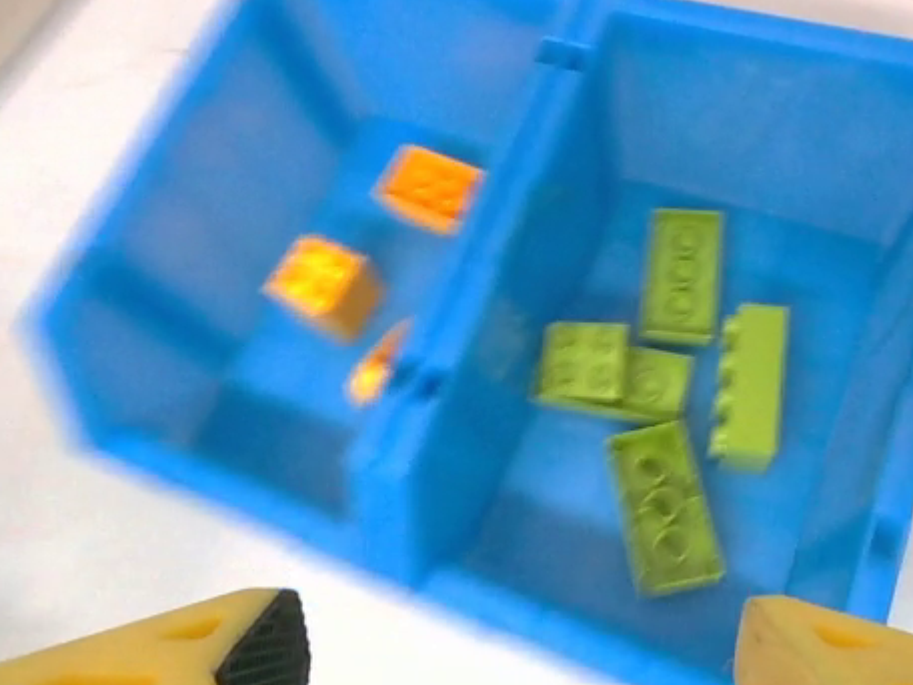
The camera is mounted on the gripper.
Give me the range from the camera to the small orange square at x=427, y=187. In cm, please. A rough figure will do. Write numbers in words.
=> thirty-nine centimetres
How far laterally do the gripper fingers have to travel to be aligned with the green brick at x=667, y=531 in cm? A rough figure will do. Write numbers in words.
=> right: six centimetres
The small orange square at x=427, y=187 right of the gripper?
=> no
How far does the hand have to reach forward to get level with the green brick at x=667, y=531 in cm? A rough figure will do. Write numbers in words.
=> eighteen centimetres
